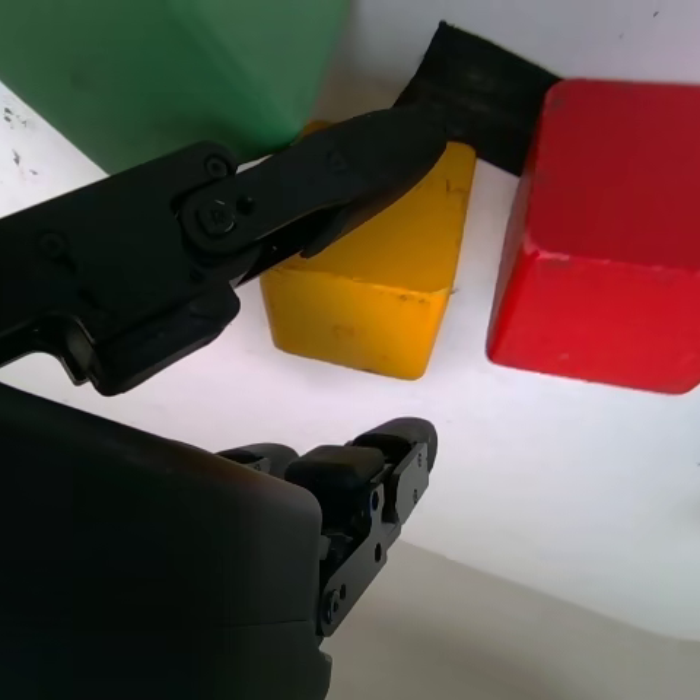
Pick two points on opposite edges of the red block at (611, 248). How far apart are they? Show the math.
Physical size ~ 6.5 cm
Opposite edges: (605, 382), (620, 82)
Apparent size = sqrt((620 - 605)**2 + (382 - 82)**2) = 300 px
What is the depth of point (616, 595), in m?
0.612
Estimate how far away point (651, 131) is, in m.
0.113
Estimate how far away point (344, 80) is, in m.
0.139
